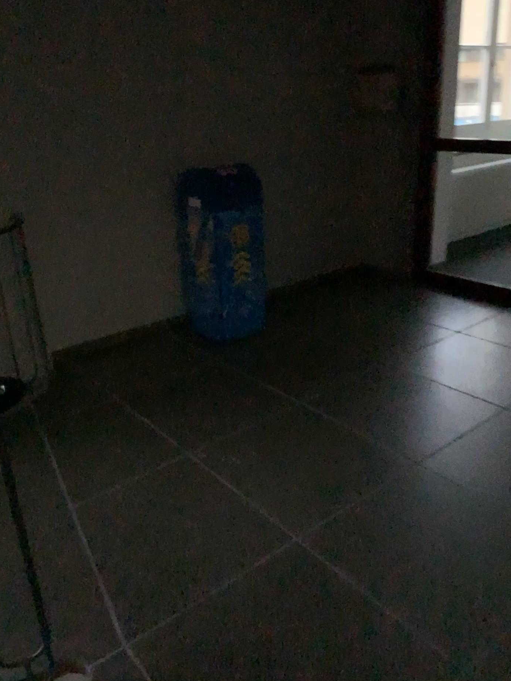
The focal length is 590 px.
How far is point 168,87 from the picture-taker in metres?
3.66

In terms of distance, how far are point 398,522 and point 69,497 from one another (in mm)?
1285

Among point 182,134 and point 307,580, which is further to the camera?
point 182,134

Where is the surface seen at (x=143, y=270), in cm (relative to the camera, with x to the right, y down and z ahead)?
(-74, -46, 391)

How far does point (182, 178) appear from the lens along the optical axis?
11.5 feet

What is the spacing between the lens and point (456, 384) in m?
3.12

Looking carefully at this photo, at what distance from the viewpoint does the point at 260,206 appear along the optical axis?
4193 mm

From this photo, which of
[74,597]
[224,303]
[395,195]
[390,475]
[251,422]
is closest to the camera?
[74,597]

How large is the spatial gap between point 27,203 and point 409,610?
9.22ft

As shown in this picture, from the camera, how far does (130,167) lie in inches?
144

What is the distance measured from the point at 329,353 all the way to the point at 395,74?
2.30m

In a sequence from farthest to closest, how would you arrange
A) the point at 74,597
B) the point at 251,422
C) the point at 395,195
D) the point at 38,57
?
the point at 395,195, the point at 38,57, the point at 251,422, the point at 74,597

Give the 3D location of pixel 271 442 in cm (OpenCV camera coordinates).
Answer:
(7, 46, 271)

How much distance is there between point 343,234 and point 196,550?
3.39 metres

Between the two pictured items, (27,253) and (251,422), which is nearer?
(251,422)

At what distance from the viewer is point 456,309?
4.12m

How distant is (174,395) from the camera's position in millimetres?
3177

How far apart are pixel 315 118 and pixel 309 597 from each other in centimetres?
361

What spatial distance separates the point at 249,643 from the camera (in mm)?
1725

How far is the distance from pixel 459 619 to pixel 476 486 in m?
0.67

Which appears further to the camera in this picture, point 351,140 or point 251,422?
point 351,140

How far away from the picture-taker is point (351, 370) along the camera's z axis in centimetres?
333

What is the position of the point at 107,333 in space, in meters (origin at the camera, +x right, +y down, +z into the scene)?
(-0.97, -0.04, 3.91)
